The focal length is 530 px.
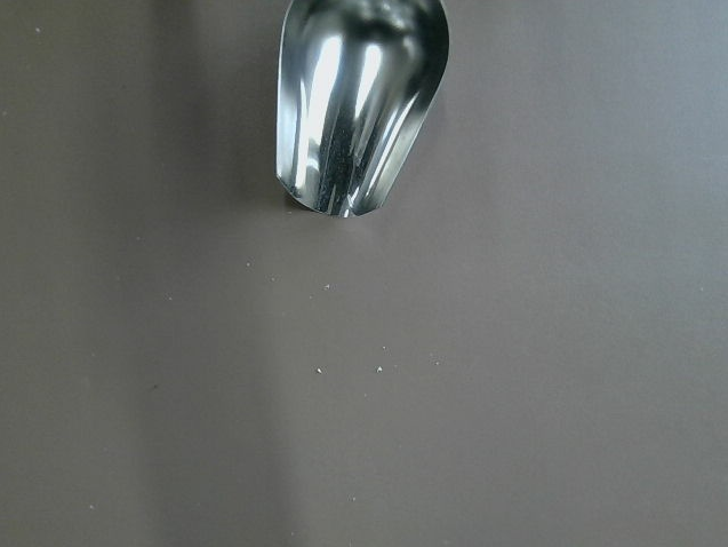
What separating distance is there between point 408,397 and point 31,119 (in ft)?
0.992

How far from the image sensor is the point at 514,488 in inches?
13.88

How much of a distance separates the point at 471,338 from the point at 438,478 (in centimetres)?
9.6

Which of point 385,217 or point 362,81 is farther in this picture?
point 385,217

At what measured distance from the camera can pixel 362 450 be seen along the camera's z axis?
349 millimetres

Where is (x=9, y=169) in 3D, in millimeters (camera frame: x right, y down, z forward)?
(-227, -66, 338)

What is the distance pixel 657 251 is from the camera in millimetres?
352

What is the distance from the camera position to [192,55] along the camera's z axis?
34.0 cm

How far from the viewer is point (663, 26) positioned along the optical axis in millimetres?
349

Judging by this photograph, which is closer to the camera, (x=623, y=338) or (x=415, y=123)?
(x=415, y=123)

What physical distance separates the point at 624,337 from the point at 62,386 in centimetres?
37.1

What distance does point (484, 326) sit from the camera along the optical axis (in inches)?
13.77

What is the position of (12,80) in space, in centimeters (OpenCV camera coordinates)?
(-22.5, -12.3, 33.7)

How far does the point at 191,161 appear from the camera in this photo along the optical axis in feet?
1.121

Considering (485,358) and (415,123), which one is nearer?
(415,123)

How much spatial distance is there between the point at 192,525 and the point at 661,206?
375 millimetres

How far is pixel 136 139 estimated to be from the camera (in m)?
0.340

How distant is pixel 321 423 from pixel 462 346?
0.106 meters

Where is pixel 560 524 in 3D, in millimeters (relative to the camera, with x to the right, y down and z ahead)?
(132, 168, 354)

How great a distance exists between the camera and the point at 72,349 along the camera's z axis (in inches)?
13.45

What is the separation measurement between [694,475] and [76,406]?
0.414 metres
